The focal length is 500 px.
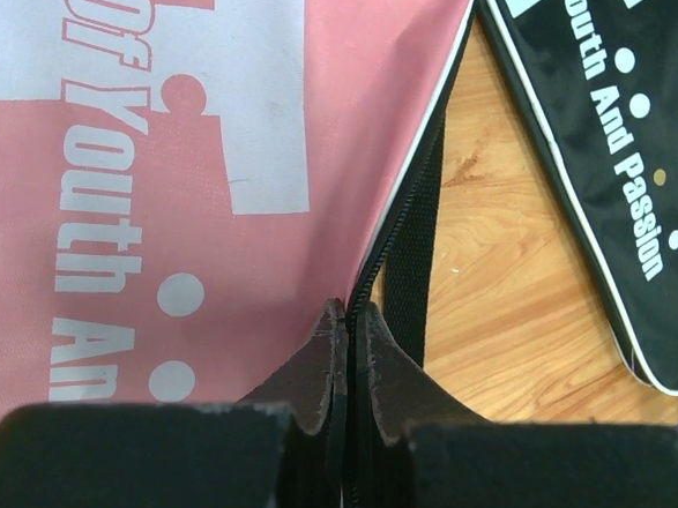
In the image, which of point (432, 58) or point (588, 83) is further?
point (588, 83)

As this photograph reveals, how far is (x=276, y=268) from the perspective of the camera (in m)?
0.17

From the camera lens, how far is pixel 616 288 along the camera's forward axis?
0.841ft

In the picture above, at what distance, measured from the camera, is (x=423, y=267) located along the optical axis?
0.21 m

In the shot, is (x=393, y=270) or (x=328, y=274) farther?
(x=393, y=270)

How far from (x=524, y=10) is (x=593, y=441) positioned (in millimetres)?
228

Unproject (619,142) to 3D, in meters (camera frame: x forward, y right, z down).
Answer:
(0.245, 0.142, -0.056)

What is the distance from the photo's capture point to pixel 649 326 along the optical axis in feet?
0.88

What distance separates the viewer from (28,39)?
136mm

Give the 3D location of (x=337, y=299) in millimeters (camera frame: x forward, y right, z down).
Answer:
(145, 0, 13)

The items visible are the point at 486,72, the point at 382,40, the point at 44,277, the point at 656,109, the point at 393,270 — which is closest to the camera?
the point at 44,277

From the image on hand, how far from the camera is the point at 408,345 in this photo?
21.2 centimetres

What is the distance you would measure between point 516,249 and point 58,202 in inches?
7.68

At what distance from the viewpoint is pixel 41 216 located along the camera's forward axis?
0.14m

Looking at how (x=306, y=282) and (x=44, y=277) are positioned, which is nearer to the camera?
(x=44, y=277)

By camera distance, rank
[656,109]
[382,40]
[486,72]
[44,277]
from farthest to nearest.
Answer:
[656,109] → [486,72] → [382,40] → [44,277]

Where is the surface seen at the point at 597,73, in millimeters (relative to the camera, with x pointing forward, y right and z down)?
(237, 126, -88)

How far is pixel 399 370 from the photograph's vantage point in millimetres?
93

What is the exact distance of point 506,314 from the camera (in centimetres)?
24.4

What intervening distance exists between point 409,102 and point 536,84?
10.1cm

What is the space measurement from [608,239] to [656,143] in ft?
0.20

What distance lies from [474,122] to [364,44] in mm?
77

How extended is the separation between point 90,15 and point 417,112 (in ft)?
0.32
